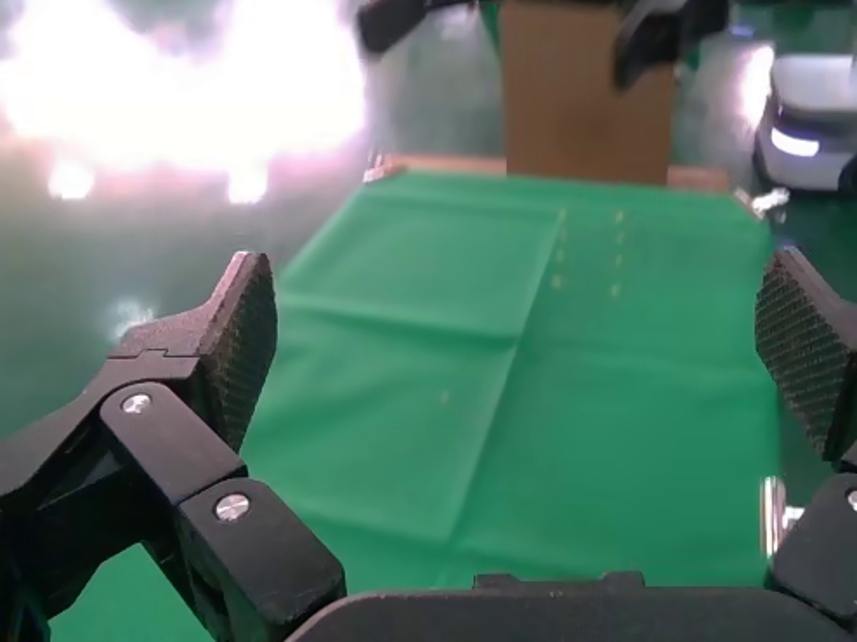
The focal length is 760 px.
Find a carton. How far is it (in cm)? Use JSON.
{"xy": [580, 89], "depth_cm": 173.0}
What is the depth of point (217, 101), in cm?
303.8
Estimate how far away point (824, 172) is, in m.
2.24
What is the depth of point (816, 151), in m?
2.22
